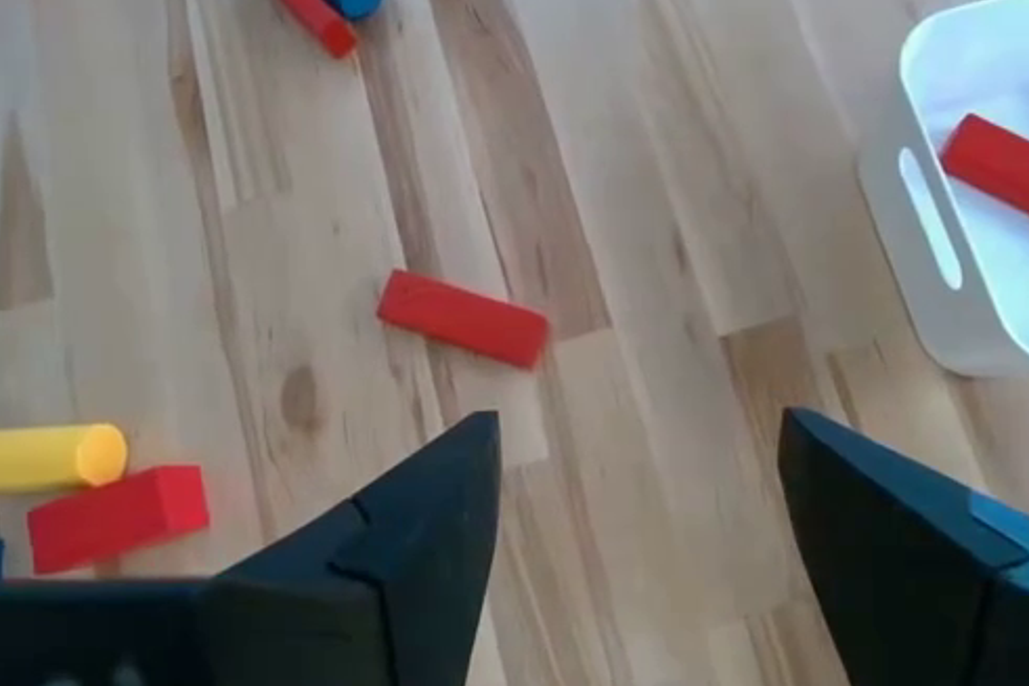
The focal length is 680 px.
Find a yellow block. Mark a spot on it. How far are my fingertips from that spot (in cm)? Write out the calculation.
Where the fingertips would meet: pixel (648, 437), depth ≈ 10.9 cm
Yellow block: pixel (9, 462), depth ≈ 29.7 cm
Ahead = object depth − fingertip depth = 29.7 − 10.9 = 18.8 cm
Right of the fingertips ≈ -26.5 cm
Down from the fingertips ≈ 4.4 cm
Total distance = √(ahead² + right² + down²) = √(18.8² + (-26.5)² + 4.4²) = 32.8 cm
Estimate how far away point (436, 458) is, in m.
0.087
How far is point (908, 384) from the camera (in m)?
0.303
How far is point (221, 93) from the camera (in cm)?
36.2
